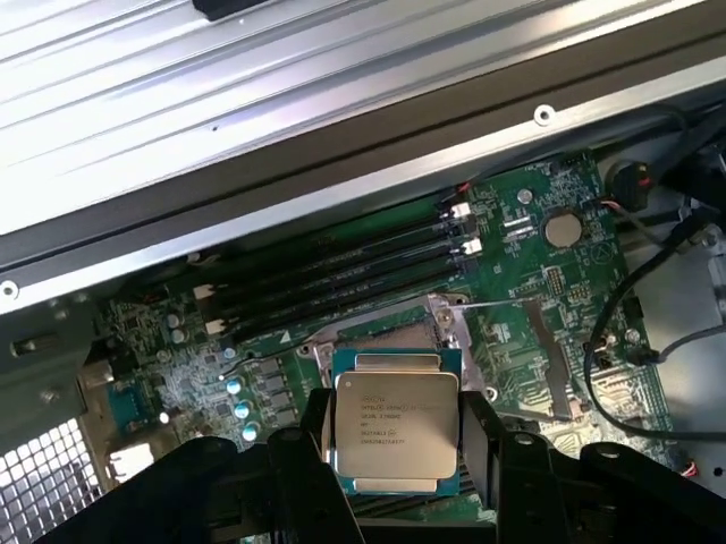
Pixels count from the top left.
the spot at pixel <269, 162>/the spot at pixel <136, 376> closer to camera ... the spot at pixel <269, 162>
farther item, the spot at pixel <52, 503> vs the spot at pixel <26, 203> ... the spot at pixel <26, 203>
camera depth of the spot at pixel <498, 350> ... 259 mm
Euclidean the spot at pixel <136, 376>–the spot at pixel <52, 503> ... 80 mm
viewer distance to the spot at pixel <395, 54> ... 278 mm
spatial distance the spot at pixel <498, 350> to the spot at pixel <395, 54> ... 192 mm
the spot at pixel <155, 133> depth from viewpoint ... 287 mm
